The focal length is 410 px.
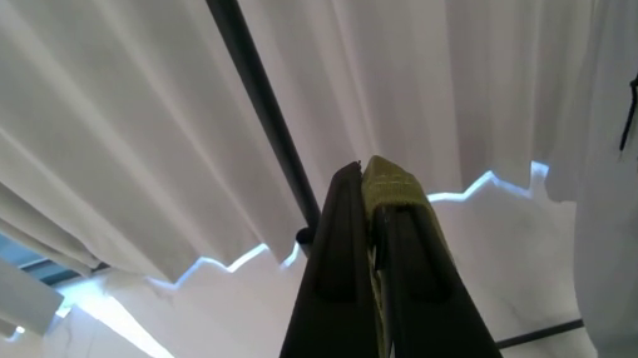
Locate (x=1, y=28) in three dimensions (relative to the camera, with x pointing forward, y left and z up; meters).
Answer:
(0.839, 0.642, 0.306)

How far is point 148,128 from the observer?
105.6cm

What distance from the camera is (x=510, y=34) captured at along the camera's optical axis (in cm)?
98.7

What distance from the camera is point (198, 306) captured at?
4.454ft

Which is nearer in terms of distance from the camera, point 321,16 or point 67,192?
point 321,16

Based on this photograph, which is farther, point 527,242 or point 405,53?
point 527,242

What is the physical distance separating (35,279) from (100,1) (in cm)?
106.9

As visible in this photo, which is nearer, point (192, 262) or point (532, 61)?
point (532, 61)

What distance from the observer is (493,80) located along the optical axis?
107.6cm

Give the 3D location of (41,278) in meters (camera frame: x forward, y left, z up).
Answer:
(1.513, 1.024, -0.369)

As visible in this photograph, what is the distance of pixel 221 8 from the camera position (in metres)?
0.292

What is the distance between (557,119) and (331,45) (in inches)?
28.96

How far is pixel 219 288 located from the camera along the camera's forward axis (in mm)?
1381

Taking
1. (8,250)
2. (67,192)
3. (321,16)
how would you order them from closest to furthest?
(321,16) < (67,192) < (8,250)

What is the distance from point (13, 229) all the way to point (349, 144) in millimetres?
1046

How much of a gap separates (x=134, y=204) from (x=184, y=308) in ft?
1.304

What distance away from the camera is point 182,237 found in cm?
137.7

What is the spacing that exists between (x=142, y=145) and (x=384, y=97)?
2.134ft

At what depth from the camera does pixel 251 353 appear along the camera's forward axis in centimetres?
119.4

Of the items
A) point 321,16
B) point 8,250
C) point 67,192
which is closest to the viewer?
point 321,16

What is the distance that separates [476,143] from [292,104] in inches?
22.55

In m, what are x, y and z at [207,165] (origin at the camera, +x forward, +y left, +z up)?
(1.171, 0.316, 0.037)

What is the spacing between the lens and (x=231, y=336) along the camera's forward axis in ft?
4.101
